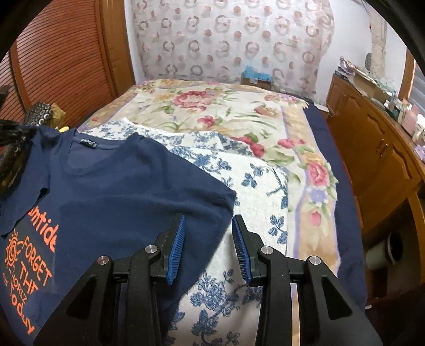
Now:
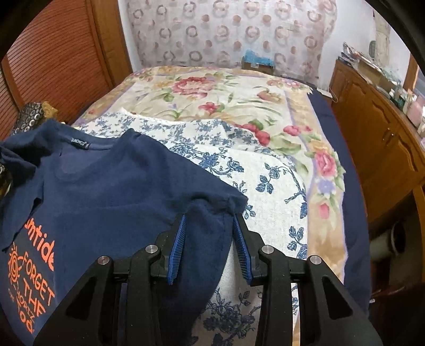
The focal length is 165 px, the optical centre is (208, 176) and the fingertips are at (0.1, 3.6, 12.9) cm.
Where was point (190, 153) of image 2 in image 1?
[186, 154]
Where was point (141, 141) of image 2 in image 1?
[145, 143]
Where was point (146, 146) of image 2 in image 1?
[150, 147]
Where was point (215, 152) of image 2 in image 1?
[207, 154]
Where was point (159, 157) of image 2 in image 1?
[160, 156]
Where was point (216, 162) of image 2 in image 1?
[208, 162]
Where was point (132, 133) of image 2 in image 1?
[137, 136]
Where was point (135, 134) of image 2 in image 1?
[140, 137]
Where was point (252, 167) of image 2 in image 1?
[239, 167]
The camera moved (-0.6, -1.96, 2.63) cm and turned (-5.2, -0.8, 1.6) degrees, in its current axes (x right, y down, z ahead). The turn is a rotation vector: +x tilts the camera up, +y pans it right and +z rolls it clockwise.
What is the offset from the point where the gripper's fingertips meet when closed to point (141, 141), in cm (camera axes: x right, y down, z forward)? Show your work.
In image 1: (145, 143)
Lens distortion: small
Corrected for the turn = (145, 143) rotated by (5.2, 0.8, -1.6) degrees = (145, 129)
Parallax in y = 129 − 141 = -12 px
Pixels from centre = 129 − 176 = -47 px
Depth = (focal length × move down − pixels from centre × move ahead) ÷ parallax = (165 × (-1.96) − (-47) × 2.63) ÷ (-12) = (-323.4 − (-123.61)) ÷ (-12) = -199.79 ÷ (-12) = 16.6 cm
Right of the camera ≈ -7.3 cm
Down from the camera ≈ -3.8 cm
Offset = (right, down, depth) − fingertips = (-7.3, -3.8, 16.6) − (0.1, 3.6, 12.9) = (-7.4, -7.4, 3.7) cm
If I closed now, would that point be between the fingertips? no
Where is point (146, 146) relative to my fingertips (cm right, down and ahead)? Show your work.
In image 1: (150, 147)
Lens distortion: small
Corrected for the turn = (150, 147) rotated by (5.2, 0.8, -1.6) degrees = (150, 133)
Parallax in y = 133 − 146 = -13 px
Pixels from centre = 133 − 176 = -43 px
Depth = (focal length × move down − pixels from centre × move ahead) ÷ parallax = (165 × (-1.96) − (-43) × 2.63) ÷ (-13) = (-323.4 − (-113.09)) ÷ (-13) = -210.31 ÷ (-13) = 16.2 cm
Right of the camera ≈ -6.4 cm
Down from the camera ≈ -3.2 cm
Offset = (right, down, depth) − fingertips = (-6.4, -3.2, 16.2) − (0.1, 3.6, 12.9) = (-6.5, -6.8, 3.3) cm
If I closed now, would that point be between the fingertips? no
